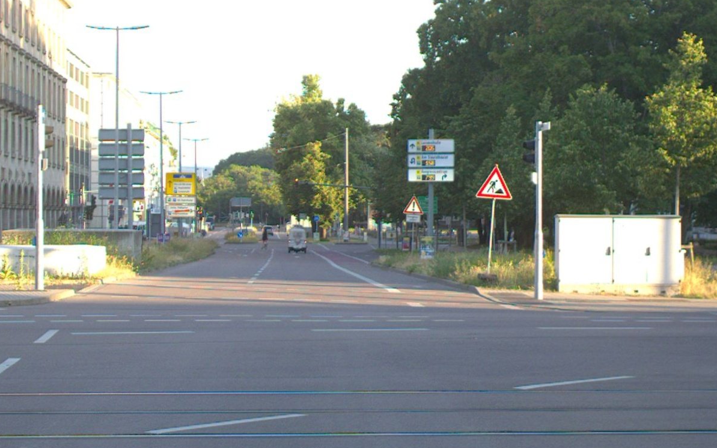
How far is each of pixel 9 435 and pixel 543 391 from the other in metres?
5.12

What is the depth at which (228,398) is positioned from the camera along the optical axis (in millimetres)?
15906

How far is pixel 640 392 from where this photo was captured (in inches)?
651

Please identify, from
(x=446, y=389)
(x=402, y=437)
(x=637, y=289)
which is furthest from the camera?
(x=637, y=289)

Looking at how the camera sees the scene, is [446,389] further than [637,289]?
No

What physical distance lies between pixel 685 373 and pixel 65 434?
744 cm

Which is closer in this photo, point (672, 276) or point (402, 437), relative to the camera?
point (402, 437)

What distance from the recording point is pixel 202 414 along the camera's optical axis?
48.5 feet

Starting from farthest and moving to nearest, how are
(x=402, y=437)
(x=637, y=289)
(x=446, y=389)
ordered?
(x=637, y=289) > (x=446, y=389) > (x=402, y=437)

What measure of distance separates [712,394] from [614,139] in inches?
1679

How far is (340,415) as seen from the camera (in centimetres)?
1460

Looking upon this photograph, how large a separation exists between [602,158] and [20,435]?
4658 centimetres

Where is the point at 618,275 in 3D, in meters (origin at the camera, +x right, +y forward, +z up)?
(5.76, 45.72, -1.15)

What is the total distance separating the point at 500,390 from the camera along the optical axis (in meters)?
16.5

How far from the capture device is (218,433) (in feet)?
43.7

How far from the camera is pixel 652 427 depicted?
13.8 metres

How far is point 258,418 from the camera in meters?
14.3

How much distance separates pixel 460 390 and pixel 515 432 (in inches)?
134

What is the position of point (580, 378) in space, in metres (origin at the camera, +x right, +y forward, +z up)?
(1.95, 18.14, -1.35)

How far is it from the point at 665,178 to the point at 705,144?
4.12ft

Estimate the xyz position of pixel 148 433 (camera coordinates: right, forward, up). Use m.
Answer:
(-1.35, 13.23, -1.34)

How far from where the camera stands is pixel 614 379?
59.5 ft
